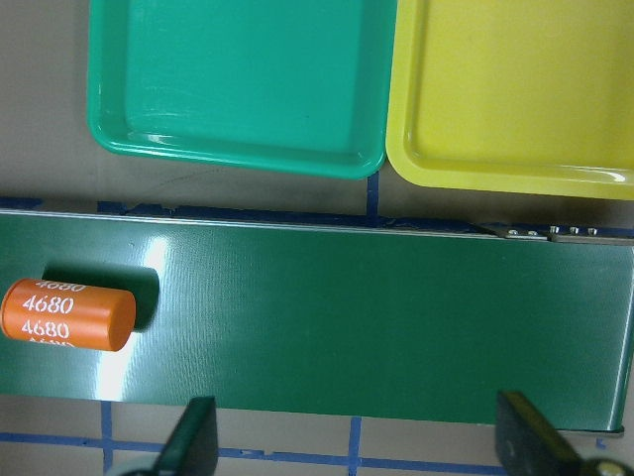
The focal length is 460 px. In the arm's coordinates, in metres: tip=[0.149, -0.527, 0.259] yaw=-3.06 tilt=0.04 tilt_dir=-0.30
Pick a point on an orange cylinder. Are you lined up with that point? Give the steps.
Orange cylinder: at (43, 311)
Going straight down, the gripper lands at: (344, 290)
Gap right in the picture ≈ -0.214 m
Gap up in the picture ≈ -0.005 m
Picture right, in the arm's axes = (cos(yaw), sin(yaw)) = (cos(-3.06), sin(-3.06)) = (-0.997, -0.082)
Picture up, in the arm's axes = (-sin(yaw), cos(yaw)) = (0.082, -0.997)
Move = gap right × picture right + gap up × picture up = -0.214 × (-0.997, -0.082) + (-0.005) × (0.082, -0.997) = (0.213, 0.023) m
Goal = tip + move = (0.149, -0.527) + (0.213, 0.023) = (0.362, -0.504) m
Length of the move = √(0.213² + 0.023²) = 0.214 m
Lined up (within 0.02 m)? 0.214 ≥ 0.02, so no
